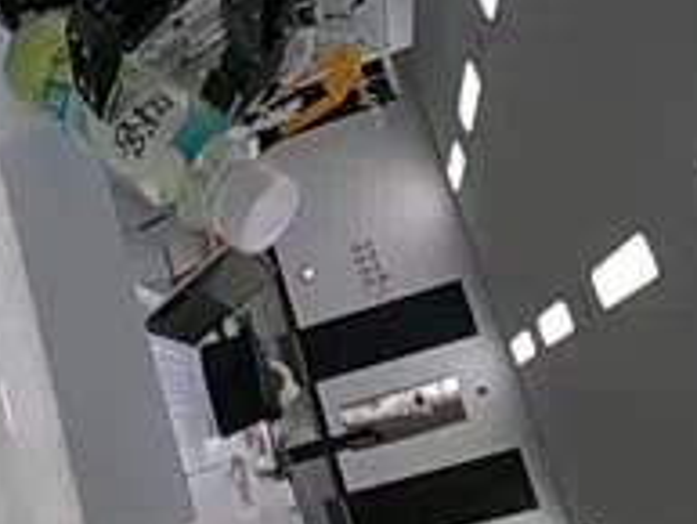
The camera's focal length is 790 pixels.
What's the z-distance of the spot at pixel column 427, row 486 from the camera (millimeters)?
about 9186 mm
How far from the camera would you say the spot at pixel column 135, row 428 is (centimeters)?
about 56.9 cm
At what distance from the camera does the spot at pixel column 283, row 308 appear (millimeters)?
about 8960 mm
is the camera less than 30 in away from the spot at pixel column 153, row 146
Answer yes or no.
yes
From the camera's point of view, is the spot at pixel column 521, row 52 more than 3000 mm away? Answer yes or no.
yes
